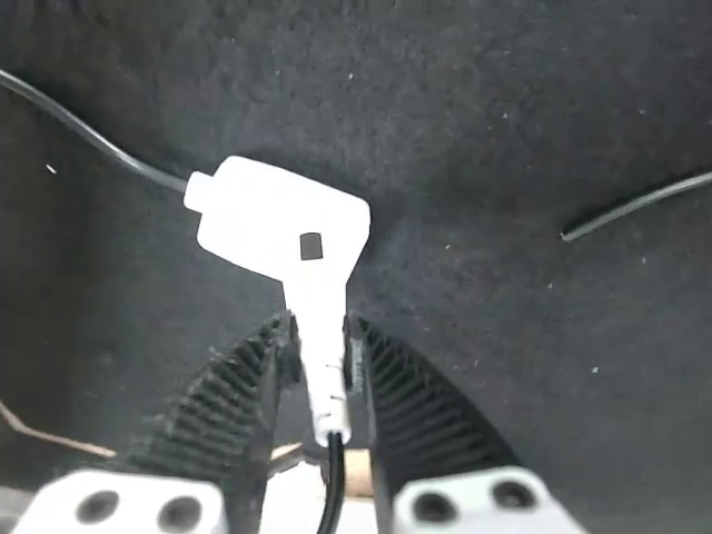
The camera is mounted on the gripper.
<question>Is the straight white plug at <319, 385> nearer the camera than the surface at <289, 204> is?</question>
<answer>yep</answer>
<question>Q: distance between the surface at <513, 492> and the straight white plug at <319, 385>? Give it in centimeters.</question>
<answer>5.7 centimeters</answer>
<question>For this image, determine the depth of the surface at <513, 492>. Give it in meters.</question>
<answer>0.077 meters</answer>
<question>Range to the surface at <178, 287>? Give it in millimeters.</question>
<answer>186 millimeters</answer>
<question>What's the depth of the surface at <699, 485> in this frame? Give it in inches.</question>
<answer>8.9 inches</answer>
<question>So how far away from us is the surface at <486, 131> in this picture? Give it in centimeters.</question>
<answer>15.1 centimeters</answer>
